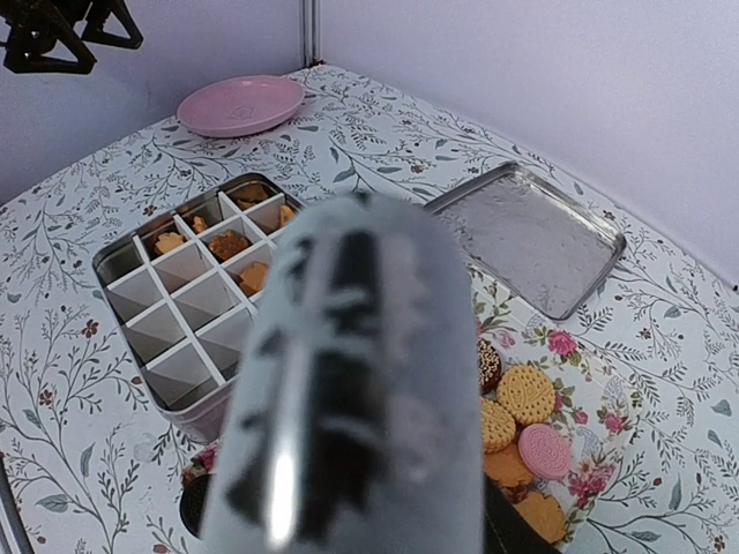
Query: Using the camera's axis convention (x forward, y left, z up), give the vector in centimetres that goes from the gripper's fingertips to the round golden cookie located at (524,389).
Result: (17.2, -11.2, -3.2)
